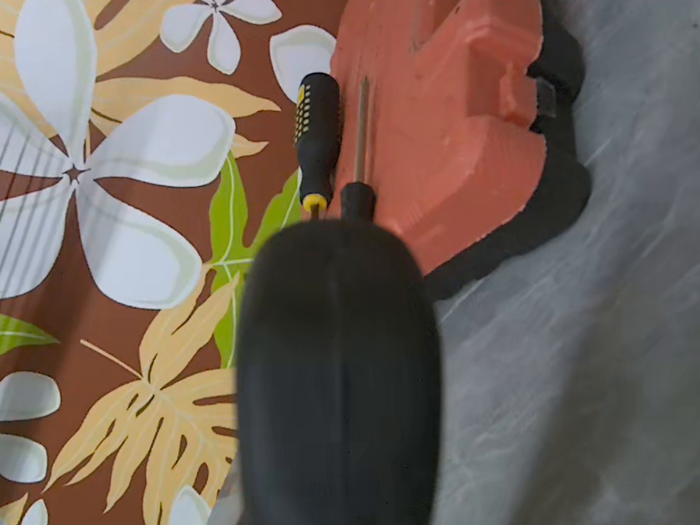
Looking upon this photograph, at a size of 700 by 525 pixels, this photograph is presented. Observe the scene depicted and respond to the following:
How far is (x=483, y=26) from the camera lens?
21.2cm

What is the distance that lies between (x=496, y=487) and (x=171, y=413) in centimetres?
40.3

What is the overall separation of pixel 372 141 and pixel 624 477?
0.554 feet

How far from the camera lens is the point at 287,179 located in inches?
20.16

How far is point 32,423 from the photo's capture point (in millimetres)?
511

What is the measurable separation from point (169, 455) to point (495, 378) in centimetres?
42.0

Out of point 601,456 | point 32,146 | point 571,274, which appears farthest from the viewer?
point 32,146

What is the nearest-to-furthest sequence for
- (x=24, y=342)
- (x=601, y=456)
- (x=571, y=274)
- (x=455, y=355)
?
(x=601, y=456)
(x=571, y=274)
(x=455, y=355)
(x=24, y=342)

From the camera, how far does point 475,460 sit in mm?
229

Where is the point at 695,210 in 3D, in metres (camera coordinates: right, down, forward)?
(0.103, -0.015, 0.173)

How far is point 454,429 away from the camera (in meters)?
0.247

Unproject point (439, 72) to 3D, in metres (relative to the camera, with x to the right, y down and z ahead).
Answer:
(0.036, -0.073, 0.226)

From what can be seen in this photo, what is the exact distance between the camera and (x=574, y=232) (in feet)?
0.709

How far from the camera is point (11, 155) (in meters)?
0.445

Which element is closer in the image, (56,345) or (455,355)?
(455,355)

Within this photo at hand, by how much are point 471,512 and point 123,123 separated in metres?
0.392

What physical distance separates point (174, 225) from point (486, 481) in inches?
14.29

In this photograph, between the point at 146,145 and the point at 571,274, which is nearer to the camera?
the point at 571,274

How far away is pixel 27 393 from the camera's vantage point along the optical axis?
0.502 meters

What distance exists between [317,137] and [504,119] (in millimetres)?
143

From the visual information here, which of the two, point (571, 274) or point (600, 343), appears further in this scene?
point (571, 274)

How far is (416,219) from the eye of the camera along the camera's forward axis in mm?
219

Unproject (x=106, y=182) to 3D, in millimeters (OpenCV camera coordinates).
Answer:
(-212, -66, 471)
